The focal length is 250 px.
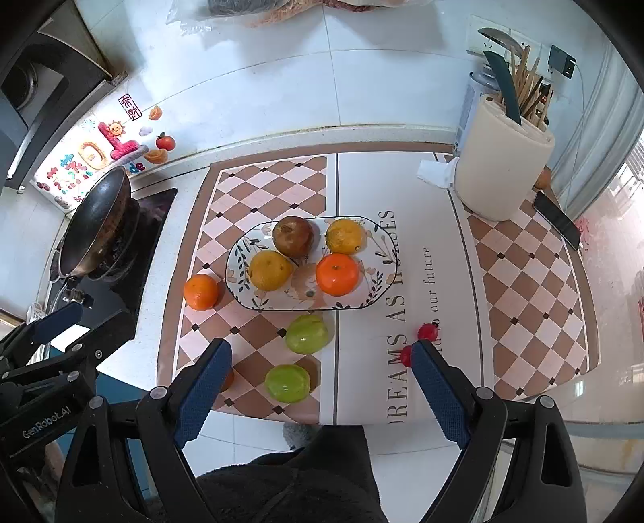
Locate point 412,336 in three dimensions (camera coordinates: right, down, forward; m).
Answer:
(0.137, 0.094, 0.343)

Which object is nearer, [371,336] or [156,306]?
[371,336]

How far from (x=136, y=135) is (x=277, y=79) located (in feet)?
1.34

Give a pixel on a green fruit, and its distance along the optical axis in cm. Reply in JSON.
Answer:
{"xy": [287, 383], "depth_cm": 29.9}

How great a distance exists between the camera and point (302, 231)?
0.37 meters

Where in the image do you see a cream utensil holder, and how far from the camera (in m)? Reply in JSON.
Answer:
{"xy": [503, 165], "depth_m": 0.284}

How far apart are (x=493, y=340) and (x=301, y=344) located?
0.30m

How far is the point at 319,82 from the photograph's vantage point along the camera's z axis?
0.39 meters

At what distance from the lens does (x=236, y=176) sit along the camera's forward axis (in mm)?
537

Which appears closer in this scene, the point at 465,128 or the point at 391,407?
the point at 391,407

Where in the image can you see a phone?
(557, 219)

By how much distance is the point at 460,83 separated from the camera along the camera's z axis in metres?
0.34

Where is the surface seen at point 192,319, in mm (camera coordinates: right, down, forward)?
(-233, 84, 408)

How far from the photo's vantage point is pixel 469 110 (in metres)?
0.34

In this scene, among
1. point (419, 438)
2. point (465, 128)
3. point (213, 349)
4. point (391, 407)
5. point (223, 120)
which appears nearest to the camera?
point (213, 349)

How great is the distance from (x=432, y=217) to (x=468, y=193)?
0.09 m

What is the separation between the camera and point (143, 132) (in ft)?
1.46

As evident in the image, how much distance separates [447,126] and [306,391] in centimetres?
61.2

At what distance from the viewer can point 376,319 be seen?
36.2 centimetres

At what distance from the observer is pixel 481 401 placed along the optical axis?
62 mm
